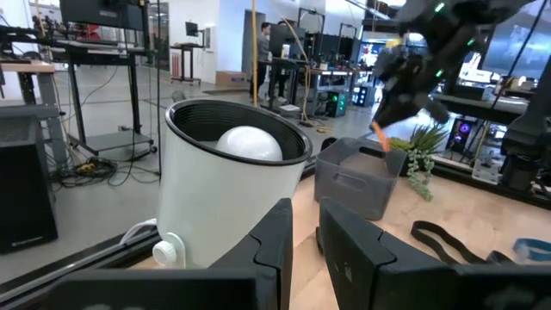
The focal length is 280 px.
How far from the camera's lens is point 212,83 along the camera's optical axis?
19.528 ft

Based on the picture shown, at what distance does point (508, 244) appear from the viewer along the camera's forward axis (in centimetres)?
43.6

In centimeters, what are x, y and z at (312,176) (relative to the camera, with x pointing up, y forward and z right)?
(-3.9, 59.8, 7.5)

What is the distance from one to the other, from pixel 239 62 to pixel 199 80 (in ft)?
3.376

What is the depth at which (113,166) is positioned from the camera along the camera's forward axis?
2334 mm

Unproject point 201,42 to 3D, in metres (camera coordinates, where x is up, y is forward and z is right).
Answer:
(2.358, 5.681, -1.570)

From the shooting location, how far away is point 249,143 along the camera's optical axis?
0.211 meters

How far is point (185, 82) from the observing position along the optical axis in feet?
18.879

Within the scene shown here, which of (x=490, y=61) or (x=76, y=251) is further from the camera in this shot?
(x=76, y=251)

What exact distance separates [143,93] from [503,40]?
4381 millimetres

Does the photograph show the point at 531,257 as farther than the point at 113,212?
No

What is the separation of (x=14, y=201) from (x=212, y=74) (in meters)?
4.999

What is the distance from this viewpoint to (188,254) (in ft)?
0.624

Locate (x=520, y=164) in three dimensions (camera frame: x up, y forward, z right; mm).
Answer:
(-15, 600, 528)

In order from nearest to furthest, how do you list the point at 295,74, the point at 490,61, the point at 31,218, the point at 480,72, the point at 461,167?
the point at 461,167
the point at 490,61
the point at 480,72
the point at 31,218
the point at 295,74

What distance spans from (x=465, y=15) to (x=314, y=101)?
4.591 meters

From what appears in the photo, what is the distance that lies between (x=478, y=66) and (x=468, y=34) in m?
0.806

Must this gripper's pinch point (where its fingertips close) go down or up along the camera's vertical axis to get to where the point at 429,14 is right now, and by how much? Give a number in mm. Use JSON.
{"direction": "up", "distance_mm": 218}

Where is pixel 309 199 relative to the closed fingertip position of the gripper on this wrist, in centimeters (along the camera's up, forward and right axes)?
(-5.6, 39.5, 4.7)

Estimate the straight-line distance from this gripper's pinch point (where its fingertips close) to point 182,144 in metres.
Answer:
0.093

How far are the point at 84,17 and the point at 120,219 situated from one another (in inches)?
55.79

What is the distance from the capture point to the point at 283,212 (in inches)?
3.54

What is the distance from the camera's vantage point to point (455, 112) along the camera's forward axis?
3.879 ft

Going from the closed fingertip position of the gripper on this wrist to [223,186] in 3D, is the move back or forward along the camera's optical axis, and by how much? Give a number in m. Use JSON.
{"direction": "forward", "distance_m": 0.058}

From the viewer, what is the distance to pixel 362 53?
16.879 feet

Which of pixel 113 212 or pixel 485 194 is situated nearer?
pixel 485 194

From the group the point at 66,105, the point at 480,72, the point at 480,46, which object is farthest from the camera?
the point at 66,105
